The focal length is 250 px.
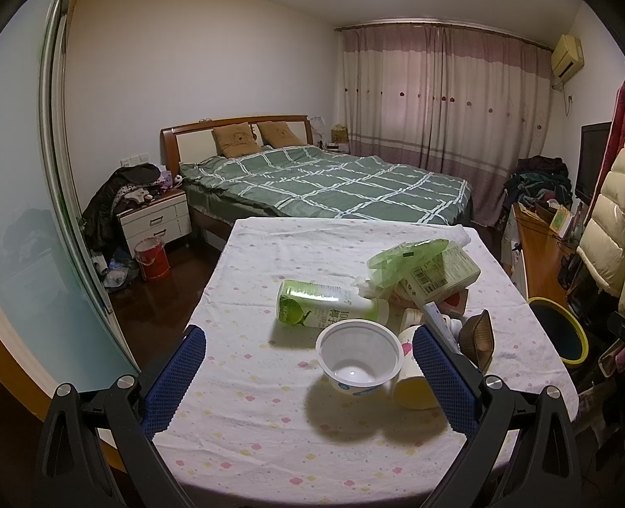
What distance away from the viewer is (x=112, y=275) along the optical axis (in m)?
1.418

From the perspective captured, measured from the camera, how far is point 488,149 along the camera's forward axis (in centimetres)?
224.6

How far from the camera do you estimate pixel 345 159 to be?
239.7 centimetres

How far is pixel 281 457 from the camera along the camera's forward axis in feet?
0.614

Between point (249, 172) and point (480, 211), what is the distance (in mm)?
2618

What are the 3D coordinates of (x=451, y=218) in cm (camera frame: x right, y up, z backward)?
(73.7, 18.9, -119.3)

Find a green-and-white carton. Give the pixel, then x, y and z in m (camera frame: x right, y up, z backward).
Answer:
[324,304], at (0.015, -0.064, -0.318)

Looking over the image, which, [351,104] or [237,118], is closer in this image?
[237,118]

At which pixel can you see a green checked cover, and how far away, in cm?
[320,185], 161.5 cm

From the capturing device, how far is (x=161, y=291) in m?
1.497

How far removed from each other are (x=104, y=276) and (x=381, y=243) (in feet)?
6.185

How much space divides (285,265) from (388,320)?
216mm

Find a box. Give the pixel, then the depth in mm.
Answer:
(431, 267), 344 mm

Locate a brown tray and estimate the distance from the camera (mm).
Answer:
(478, 337), 255 mm

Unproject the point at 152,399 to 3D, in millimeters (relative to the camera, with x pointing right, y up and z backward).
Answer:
(-50, -46, -58)

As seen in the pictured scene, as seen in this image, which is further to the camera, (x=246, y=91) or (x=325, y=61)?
(x=325, y=61)

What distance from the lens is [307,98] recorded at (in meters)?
2.892

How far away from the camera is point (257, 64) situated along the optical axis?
7.137ft

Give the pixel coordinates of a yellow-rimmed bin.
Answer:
[559,333]

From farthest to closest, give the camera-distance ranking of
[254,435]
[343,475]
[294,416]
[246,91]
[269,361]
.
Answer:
[246,91], [269,361], [294,416], [254,435], [343,475]

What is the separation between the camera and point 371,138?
316.9 cm

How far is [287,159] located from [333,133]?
159.2 cm

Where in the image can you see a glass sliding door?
(27, 243)
